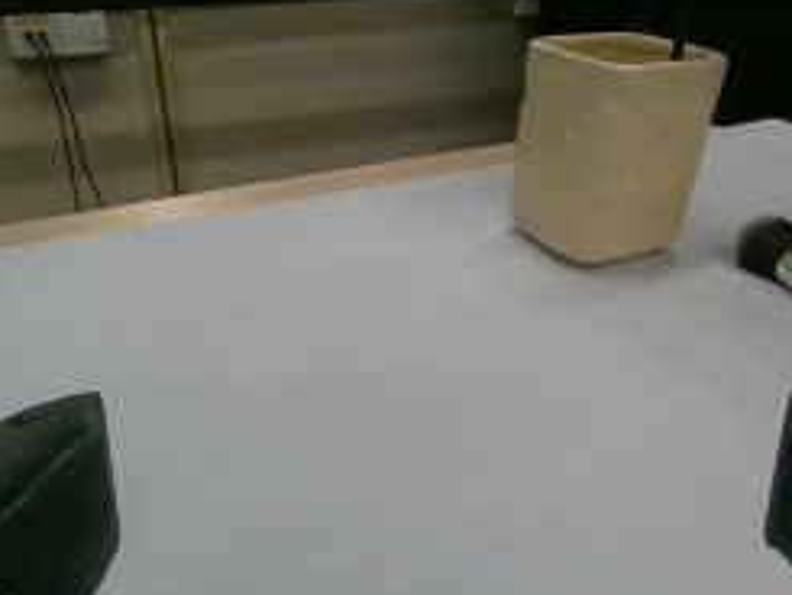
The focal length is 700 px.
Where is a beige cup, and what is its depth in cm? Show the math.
Pixel: (615, 111)
Endpoints: (517, 137), (700, 160)
Size in the image = √((700 - 517)² + (160 - 137)²) = 184 px
Actual size ≈ 9.7 cm
Depth = focal length × actual size / size in the image = 700 × 9.7 / 184 = 36.9 cm
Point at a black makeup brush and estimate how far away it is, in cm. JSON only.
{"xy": [774, 253], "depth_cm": 37.7}
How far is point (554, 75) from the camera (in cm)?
35.9
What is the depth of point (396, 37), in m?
1.601
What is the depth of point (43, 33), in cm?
124.9
